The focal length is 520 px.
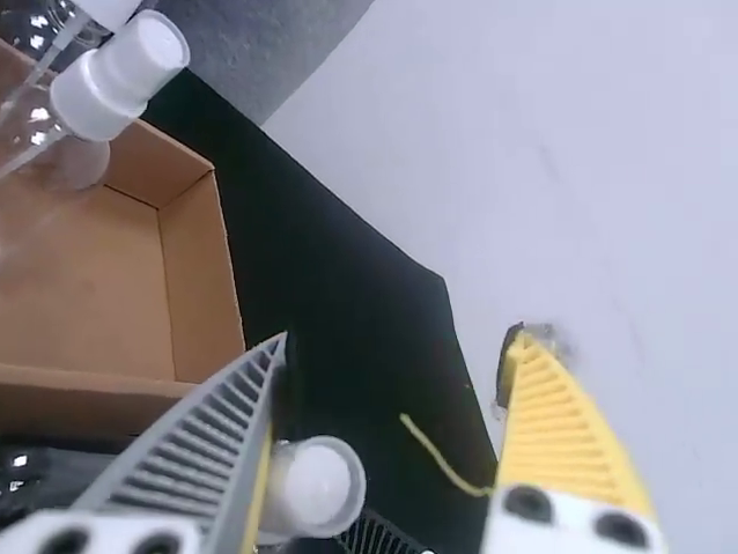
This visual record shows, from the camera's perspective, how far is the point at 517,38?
2.130 feet

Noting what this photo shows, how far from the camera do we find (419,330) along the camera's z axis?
682 mm

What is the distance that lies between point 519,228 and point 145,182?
0.480m

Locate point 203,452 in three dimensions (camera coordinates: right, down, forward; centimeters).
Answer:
(-2.8, 3.0, 9.0)

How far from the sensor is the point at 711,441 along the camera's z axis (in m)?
0.577

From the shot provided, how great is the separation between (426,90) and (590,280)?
12.56 inches

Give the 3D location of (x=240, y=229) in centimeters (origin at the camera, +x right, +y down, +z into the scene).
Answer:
(-10.9, -4.0, 44.2)

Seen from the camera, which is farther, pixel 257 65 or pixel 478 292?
pixel 478 292

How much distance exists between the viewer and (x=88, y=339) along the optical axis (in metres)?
0.267

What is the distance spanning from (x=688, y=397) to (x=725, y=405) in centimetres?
3.5

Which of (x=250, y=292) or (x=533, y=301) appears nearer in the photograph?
(x=250, y=292)

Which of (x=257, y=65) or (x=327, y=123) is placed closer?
(x=257, y=65)

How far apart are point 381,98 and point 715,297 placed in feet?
1.528

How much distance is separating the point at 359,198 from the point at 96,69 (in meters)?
0.605

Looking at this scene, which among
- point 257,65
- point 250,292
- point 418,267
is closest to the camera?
point 250,292

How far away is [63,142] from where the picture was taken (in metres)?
0.175

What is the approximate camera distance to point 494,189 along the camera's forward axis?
682 mm

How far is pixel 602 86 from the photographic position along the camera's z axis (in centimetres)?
62.2

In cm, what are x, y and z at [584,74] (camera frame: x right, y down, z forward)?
(25.4, -23.8, 62.7)

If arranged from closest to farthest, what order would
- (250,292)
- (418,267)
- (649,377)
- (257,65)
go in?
1. (250,292)
2. (257,65)
3. (649,377)
4. (418,267)

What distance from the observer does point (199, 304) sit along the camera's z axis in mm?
305

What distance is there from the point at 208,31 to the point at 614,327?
54.1cm

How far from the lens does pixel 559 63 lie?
63.6 cm
